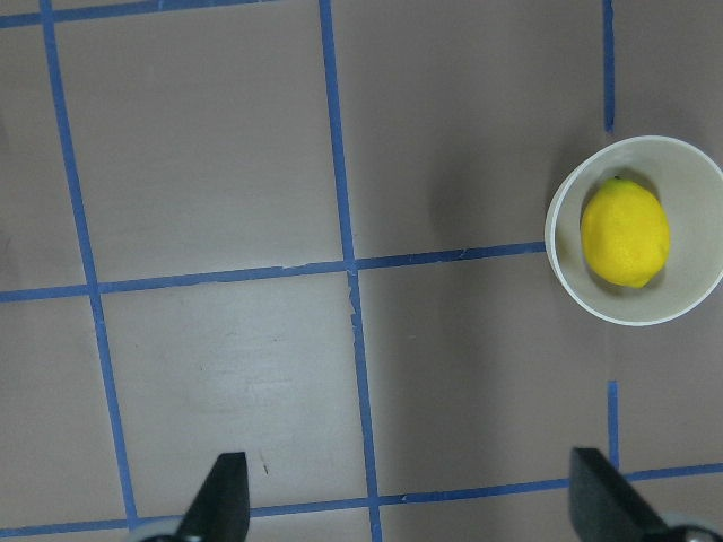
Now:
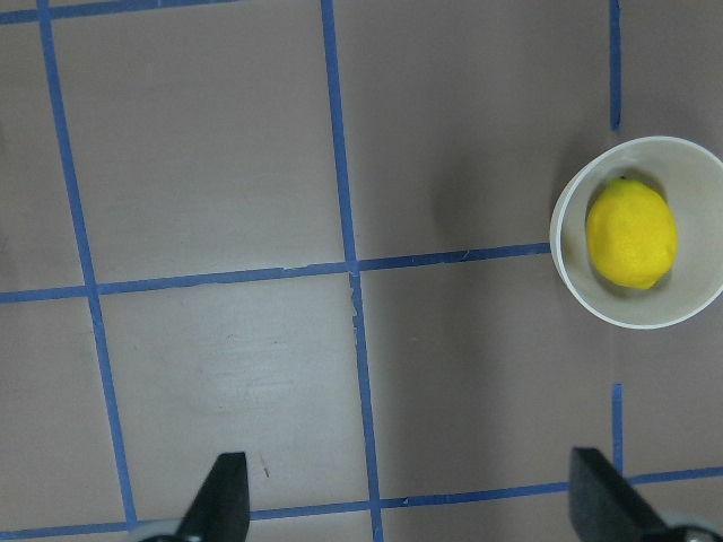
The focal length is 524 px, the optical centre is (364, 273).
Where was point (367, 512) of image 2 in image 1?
[366, 508]
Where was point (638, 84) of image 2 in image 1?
[632, 85]
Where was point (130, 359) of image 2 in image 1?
[131, 357]
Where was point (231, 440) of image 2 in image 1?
[230, 438]
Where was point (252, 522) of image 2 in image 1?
[252, 519]
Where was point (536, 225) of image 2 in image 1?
[531, 224]
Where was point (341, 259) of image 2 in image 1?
[340, 257]
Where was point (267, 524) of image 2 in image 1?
[266, 521]
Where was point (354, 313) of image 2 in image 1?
[352, 311]
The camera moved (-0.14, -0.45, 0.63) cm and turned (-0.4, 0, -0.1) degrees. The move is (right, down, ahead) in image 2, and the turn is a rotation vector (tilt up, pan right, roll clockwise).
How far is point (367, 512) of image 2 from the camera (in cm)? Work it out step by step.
Match in image 1: (366, 508)
Lens distortion: small
Without the rotation = (366, 508) rotated by (0.4, 0, 0.1) degrees = (366, 504)
Disparity in y = 504 - 512 = -8 px, too small to triangulate
Depth by eye ~ 51.7 cm
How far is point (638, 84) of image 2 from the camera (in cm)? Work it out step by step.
Match in image 1: (632, 85)
Lens distortion: small
Without the rotation = (632, 85) rotated by (0.4, 0, 0.1) degrees = (633, 81)
Disparity in x = 633 - 638 = -5 px, too small to triangulate
Depth by eye ~ 45.5 cm
